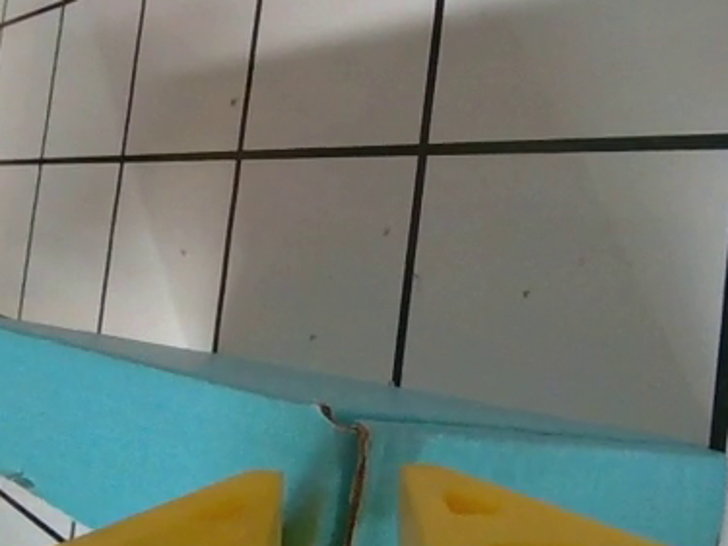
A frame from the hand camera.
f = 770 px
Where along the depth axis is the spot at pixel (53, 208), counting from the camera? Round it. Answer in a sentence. The spot at pixel (53, 208) appears at a camera distance of 44 centimeters.
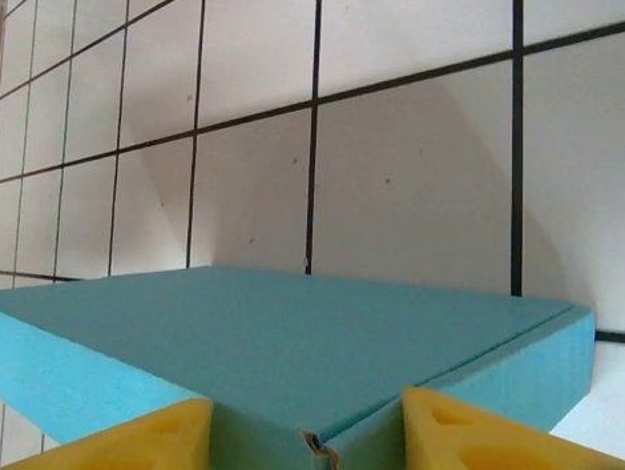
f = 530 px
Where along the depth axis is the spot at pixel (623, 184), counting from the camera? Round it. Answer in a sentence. The spot at pixel (623, 184) appears at a camera distance of 17 centimeters.
